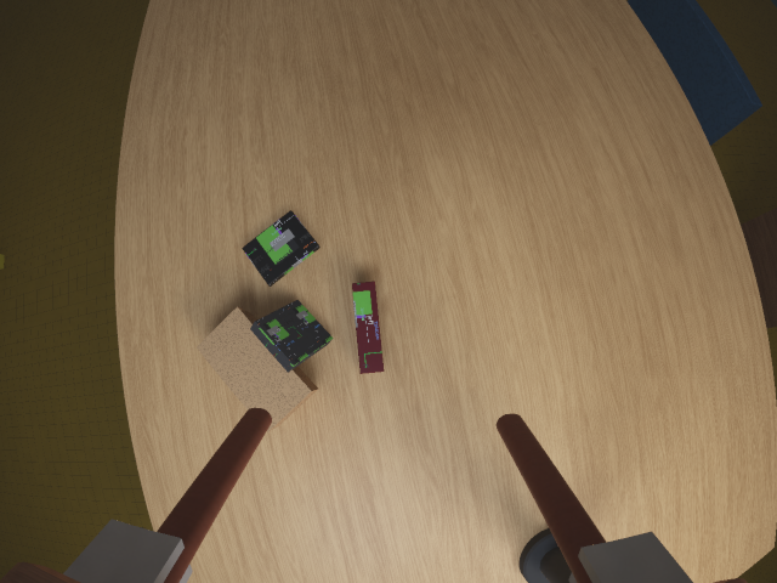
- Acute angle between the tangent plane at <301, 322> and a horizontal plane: 50°
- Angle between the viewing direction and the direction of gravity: 11°
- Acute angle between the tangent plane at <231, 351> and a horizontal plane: 0°
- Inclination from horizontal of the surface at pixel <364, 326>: 0°
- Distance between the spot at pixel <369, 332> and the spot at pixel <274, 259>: 15 centimeters
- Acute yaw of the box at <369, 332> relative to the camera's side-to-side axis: 84°
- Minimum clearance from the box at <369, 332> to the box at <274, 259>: 7 centimeters
